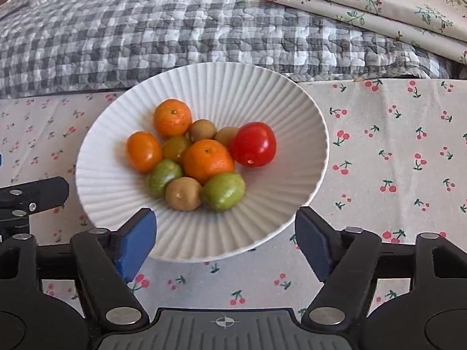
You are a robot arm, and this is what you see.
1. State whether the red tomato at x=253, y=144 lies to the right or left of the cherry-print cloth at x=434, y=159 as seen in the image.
left
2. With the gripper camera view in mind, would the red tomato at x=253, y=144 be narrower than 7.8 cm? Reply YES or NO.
YES
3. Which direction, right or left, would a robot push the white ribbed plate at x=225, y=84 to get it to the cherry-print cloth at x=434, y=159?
right
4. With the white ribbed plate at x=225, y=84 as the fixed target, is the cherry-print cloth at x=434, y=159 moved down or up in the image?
up
